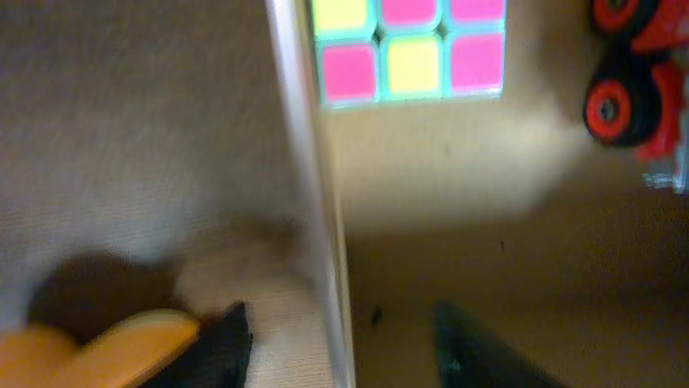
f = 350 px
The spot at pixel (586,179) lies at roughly 6.8 inches from the camera.
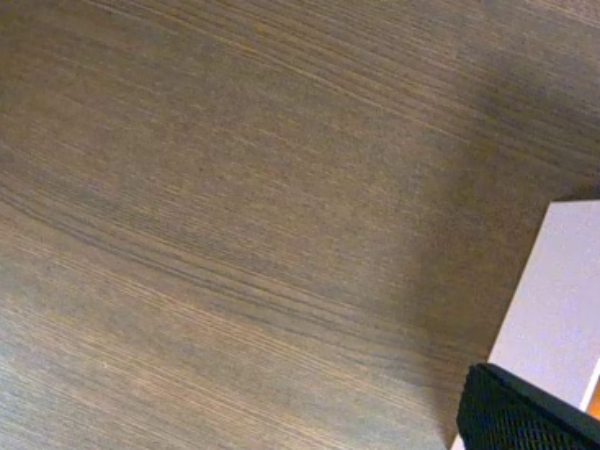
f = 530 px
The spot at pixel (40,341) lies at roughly 14.1 inches from the camera.
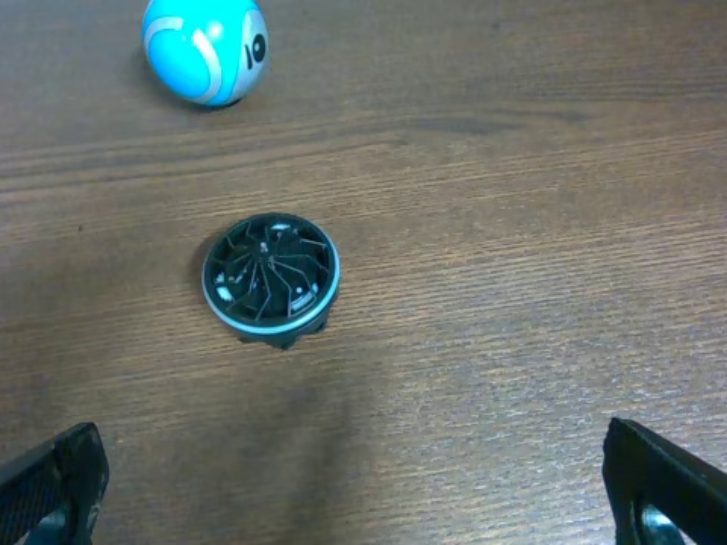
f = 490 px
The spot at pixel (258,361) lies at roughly 7.5 inches from the camera.
